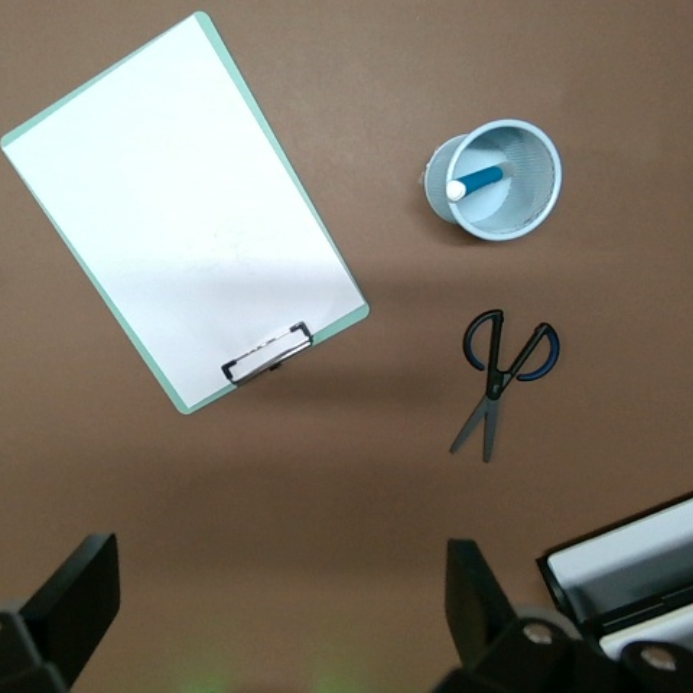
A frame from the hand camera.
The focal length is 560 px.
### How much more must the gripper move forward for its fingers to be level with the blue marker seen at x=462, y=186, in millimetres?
~265 millimetres

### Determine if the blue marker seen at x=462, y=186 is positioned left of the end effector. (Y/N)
N

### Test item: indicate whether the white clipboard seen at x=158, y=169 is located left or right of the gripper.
left

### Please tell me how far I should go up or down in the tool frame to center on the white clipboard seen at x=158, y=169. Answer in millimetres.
up by 183 millimetres

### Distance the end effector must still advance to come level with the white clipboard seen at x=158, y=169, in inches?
~14.7 inches

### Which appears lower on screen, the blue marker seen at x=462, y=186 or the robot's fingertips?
the robot's fingertips

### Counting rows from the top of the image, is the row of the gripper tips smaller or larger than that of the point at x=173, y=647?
smaller

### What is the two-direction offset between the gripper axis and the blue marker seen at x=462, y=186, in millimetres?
right by 115 millimetres, up by 149 millimetres

